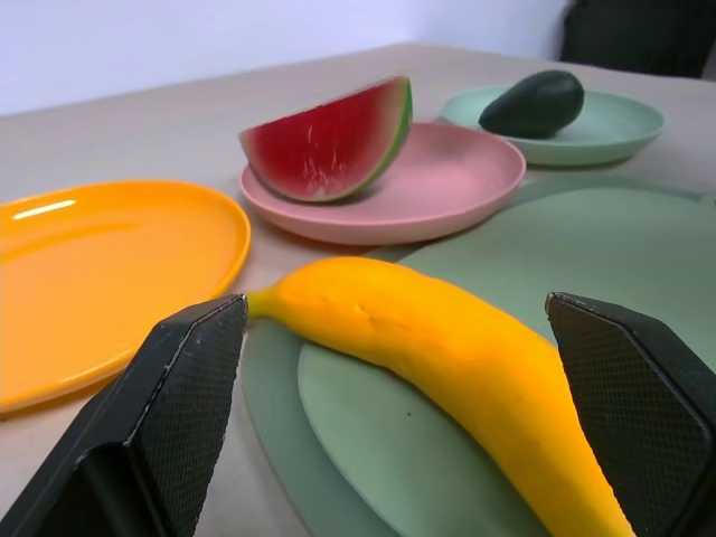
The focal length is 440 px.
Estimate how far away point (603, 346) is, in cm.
7.9
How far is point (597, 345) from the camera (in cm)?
8.1
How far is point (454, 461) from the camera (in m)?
0.144
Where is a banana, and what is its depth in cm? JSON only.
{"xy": [490, 371], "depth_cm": 13.8}
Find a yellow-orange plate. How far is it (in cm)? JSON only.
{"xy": [103, 260], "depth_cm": 26.5}
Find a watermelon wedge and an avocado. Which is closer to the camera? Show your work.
Watermelon wedge: at (317, 156), depth ≈ 29.5 cm
Avocado: at (545, 101), depth ≈ 36.7 cm
Compare the depths: 29.5 < 36.7
Closer to the camera: watermelon wedge
